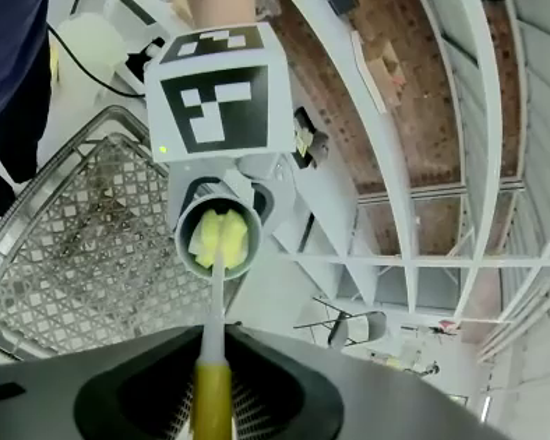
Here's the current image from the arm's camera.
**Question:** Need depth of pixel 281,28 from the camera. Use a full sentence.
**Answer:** Pixel 281,28 sits 98.8 cm from the camera.

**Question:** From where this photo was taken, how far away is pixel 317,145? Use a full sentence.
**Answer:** Relative to the camera, pixel 317,145 sits at a depth of 117.4 cm.

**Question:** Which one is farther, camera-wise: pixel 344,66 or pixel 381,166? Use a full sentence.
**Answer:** Between pixel 381,166 and pixel 344,66, the one that lies farther from the camera is pixel 381,166.

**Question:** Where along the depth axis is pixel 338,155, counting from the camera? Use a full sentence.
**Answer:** From the viewpoint of this photo, pixel 338,155 is 161.4 cm away.

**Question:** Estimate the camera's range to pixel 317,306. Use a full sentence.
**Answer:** Measured from the camera, pixel 317,306 is 236.0 cm away.

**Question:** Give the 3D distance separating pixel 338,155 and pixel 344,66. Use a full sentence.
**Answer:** The Euclidean distance from pixel 338,155 to pixel 344,66 measures 104.1 cm.

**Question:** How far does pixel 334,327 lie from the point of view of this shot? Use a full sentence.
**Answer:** Pixel 334,327 has a depth from the camera of 187.6 cm.

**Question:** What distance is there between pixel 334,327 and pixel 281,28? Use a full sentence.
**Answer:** The actual distance between pixel 334,327 and pixel 281,28 is close to 229.0 cm.

